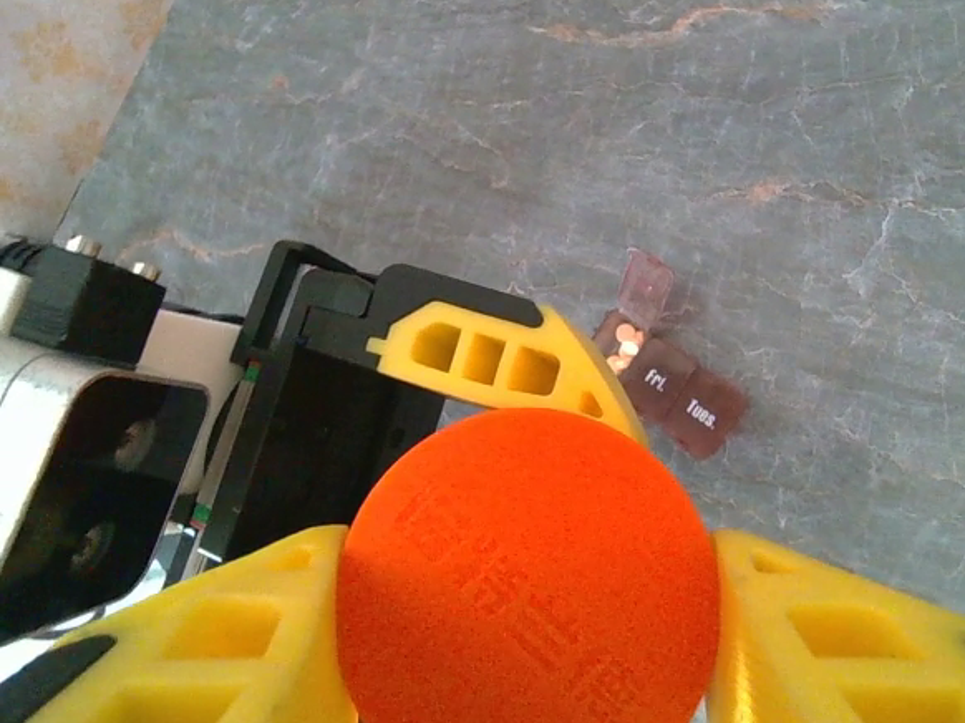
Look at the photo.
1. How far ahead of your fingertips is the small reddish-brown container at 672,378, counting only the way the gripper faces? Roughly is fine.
About 21 centimetres.
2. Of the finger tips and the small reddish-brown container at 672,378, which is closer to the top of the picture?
The small reddish-brown container at 672,378.
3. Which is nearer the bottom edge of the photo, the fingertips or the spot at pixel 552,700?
The spot at pixel 552,700.
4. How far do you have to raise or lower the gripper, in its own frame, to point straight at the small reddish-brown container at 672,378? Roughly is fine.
Down by 10 centimetres.
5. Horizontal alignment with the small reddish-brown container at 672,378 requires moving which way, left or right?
Right.
